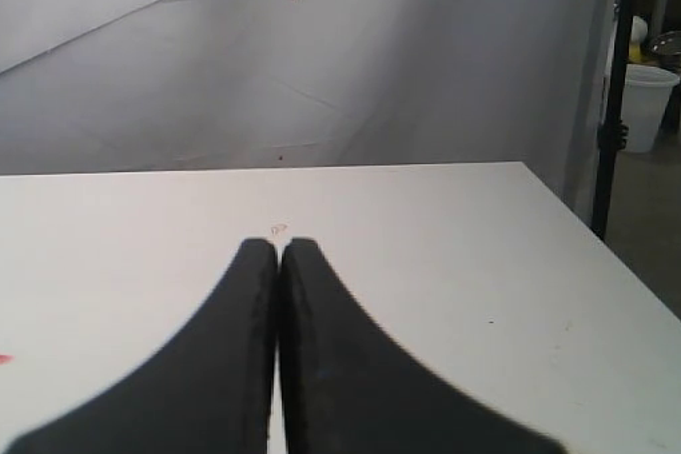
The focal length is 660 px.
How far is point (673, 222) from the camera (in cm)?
220.3
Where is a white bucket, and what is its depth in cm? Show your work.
Pixel: (649, 86)
Edges: (640, 150), (654, 67)
Apparent size = sqrt((654 - 640)**2 + (150 - 67)**2) = 84 px
True size ~ 35.0 cm
Distance from the camera = focal length * true size / apparent size = 660 * 35.0 / 84 = 275.0 cm
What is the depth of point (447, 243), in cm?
59.3
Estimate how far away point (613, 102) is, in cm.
101.0
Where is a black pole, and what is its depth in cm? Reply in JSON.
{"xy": [610, 135], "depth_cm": 102.2}
